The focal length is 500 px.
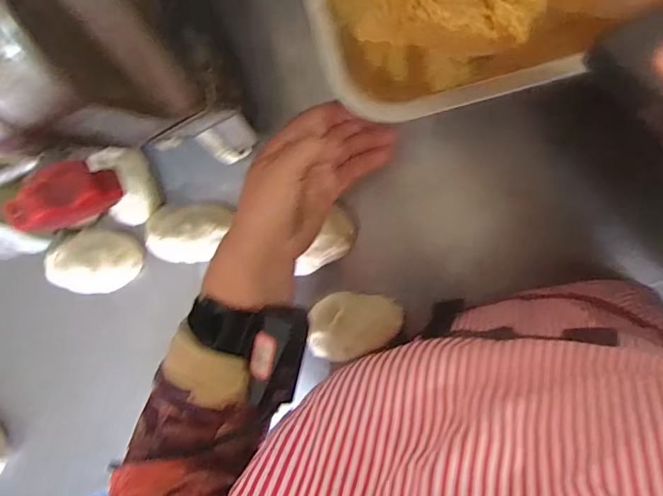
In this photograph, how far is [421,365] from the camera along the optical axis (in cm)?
33.0

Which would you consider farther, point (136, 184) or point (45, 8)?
point (136, 184)

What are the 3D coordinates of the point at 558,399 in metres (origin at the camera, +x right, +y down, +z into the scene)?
(0.138, 0.092, 0.304)

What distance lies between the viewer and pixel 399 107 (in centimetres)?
35.6

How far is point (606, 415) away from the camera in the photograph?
0.291 m

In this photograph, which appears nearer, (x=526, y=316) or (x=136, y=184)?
(x=526, y=316)

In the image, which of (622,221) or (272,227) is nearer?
(272,227)

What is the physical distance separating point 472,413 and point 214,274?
195 mm

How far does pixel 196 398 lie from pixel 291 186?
161 mm

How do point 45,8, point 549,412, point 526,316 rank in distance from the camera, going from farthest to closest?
point 526,316 > point 549,412 > point 45,8

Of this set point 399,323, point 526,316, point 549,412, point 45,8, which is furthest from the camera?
point 399,323

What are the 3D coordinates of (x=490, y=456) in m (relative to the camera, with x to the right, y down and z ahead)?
(0.091, 0.119, 0.289)

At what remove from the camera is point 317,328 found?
1.652 ft

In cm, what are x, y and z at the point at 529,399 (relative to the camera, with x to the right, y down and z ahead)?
(12.1, 9.2, 30.7)

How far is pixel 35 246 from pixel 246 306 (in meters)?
0.282

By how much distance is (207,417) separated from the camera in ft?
1.174

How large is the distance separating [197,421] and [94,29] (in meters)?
0.260

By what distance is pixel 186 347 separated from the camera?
0.358 meters

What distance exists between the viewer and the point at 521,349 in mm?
329

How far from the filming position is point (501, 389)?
0.315 metres

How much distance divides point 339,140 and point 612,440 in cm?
25.9

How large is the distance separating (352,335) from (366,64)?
0.252m

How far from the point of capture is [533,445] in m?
0.287
